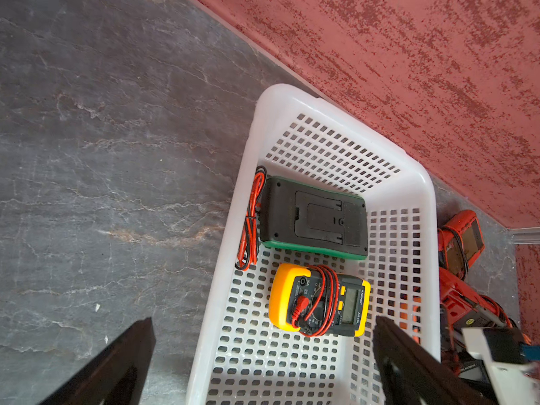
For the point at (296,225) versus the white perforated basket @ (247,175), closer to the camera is the white perforated basket @ (247,175).
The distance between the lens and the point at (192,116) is 11.0in.
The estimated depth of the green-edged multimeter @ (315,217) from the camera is 11.3in.
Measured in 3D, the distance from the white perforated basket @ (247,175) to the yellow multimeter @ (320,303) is 6.3in.
